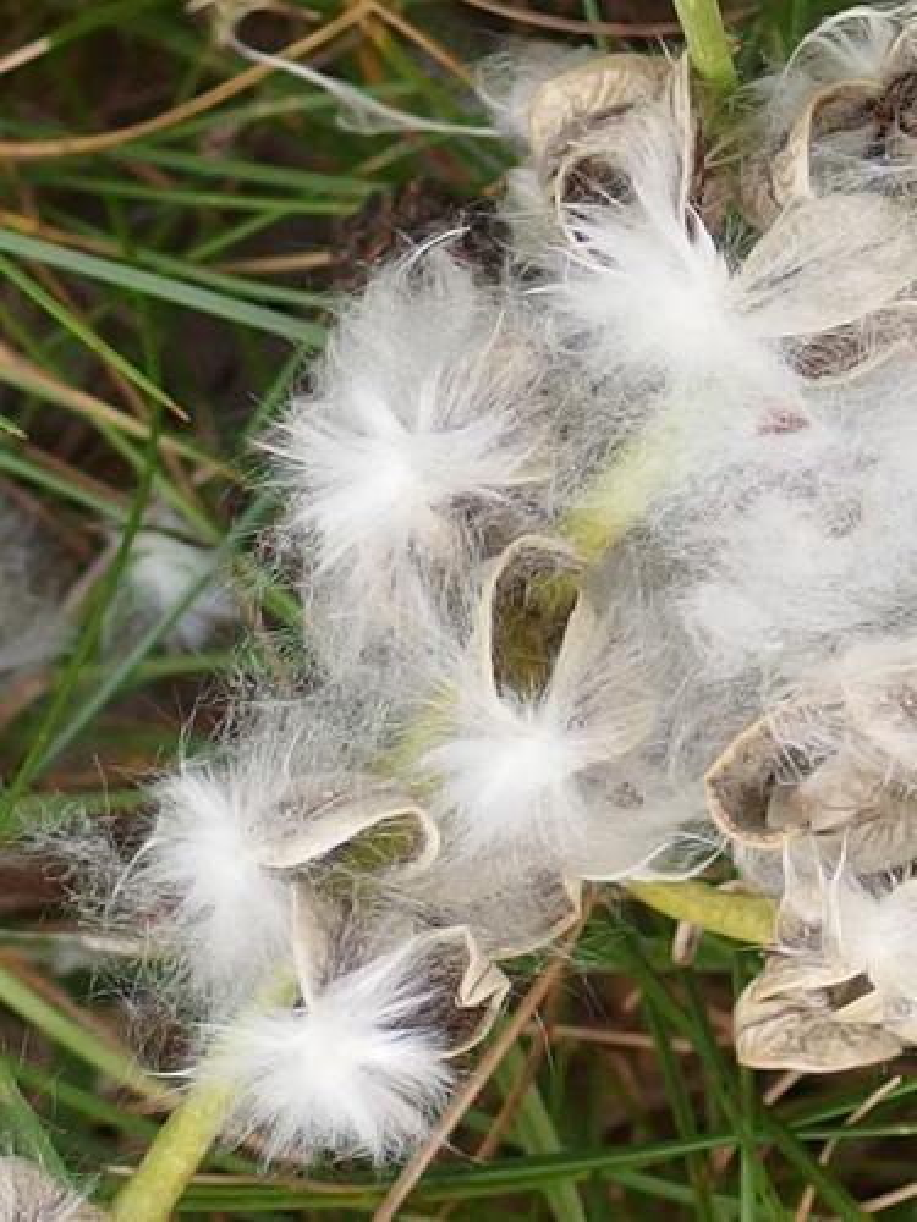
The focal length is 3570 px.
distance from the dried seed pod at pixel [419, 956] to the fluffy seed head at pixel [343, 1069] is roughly 0.009 metres
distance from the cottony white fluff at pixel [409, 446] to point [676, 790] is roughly 0.028 metres
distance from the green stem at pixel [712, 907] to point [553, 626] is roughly 0.026 metres
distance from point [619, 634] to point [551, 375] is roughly 0.018 metres
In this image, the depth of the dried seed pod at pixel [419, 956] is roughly 0.218 metres.
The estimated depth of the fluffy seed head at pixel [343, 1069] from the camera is 0.220 metres.
